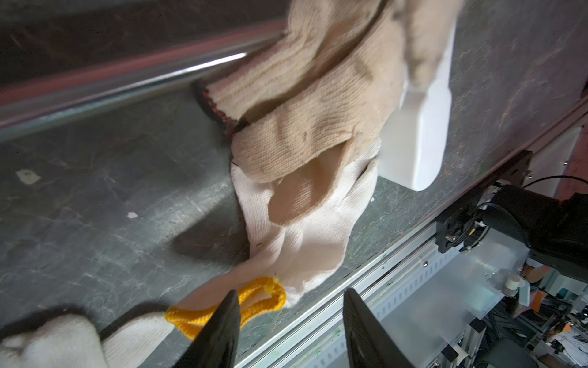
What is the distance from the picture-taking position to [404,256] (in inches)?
10.98

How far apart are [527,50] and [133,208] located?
40.7cm

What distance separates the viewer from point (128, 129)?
106mm

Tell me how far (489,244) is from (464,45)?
393 mm

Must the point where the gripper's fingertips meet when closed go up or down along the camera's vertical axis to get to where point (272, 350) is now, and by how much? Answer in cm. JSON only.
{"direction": "down", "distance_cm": 12.3}

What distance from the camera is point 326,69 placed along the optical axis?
0.09 meters

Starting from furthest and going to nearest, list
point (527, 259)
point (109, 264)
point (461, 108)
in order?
point (527, 259) > point (461, 108) > point (109, 264)

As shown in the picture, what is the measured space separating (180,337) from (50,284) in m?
0.10

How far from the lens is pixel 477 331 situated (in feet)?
1.83

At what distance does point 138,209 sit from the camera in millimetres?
121

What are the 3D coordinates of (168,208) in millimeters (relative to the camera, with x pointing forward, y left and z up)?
(128, 76, -15)

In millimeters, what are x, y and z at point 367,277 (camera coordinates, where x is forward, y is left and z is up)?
(257, -94, -110)

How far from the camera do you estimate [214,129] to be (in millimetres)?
123

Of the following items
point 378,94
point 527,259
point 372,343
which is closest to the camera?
point 372,343

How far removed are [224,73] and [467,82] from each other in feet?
0.81

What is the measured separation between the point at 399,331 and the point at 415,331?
7.1cm

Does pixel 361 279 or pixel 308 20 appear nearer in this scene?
pixel 308 20

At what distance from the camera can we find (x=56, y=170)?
100 millimetres

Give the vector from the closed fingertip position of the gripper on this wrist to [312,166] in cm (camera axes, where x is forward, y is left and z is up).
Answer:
(2.1, -1.1, 5.9)

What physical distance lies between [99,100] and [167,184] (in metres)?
0.06

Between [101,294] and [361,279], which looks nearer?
[101,294]

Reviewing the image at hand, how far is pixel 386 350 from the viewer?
0.205ft

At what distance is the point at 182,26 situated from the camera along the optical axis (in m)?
0.10

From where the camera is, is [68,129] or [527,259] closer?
[68,129]

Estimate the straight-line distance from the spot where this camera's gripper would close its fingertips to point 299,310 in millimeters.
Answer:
150

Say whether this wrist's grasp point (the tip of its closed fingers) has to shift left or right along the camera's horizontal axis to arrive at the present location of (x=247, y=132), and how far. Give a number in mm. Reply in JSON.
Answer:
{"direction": "left", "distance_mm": 23}

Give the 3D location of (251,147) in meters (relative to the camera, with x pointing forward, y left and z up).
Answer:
(0.107, 0.021, 0.017)
